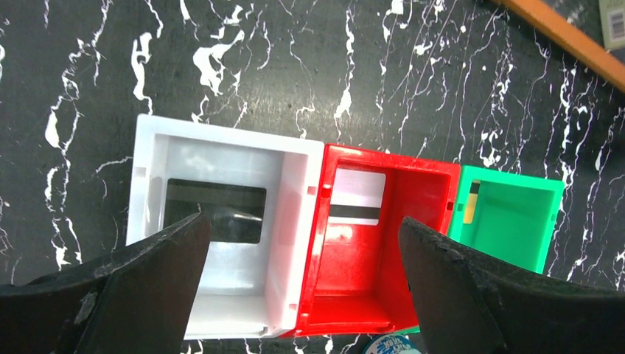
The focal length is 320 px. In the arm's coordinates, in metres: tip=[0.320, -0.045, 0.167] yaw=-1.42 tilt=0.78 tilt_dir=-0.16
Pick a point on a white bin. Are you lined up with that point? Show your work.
White bin: pixel (246, 304)
Where the gripper would land if it went straight down: (255, 176)
Error right in the image ≈ -0.012 m
Error up in the image ≈ -0.115 m
Image right, in the arm's axes = (cos(yaw), sin(yaw)) = (cos(-1.42), sin(-1.42)) = (0.150, -0.989)
Image up, in the arm's axes = (-sin(yaw), cos(yaw)) = (0.989, 0.150)
Move = error right × image right + error up × image up = -0.012 × (0.150, -0.989) + (-0.115) × (0.989, 0.150) = (-0.116, -0.005) m
Target = tip + move = (0.320, -0.045) + (-0.116, -0.005) = (0.204, -0.050) m
Length of the move = √((-0.116)² + (-0.005)²) = 0.116 m
Lined up (within 0.02 m)? 0.116 ≥ 0.02, so no
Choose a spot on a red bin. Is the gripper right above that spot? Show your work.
Red bin: pixel (380, 187)
Where the gripper would land if it went straight down: (255, 176)
Error right in the image ≈ 0.126 m
Error up in the image ≈ -0.014 m
Image right, in the arm's axes = (cos(yaw), sin(yaw)) = (cos(-1.42), sin(-1.42)) = (0.150, -0.989)
Image up, in the arm's axes = (-sin(yaw), cos(yaw)) = (0.989, 0.150)
Move = error right × image right + error up × image up = 0.126 × (0.150, -0.989) + (-0.014) × (0.989, 0.150) = (0.005, -0.127) m
Target = tip + move = (0.320, -0.045) + (0.005, -0.127) = (0.325, -0.172) m
Length of the move = √(0.005² + (-0.127)²) = 0.127 m
Lined up (within 0.02 m)? 0.127 ≥ 0.02, so no
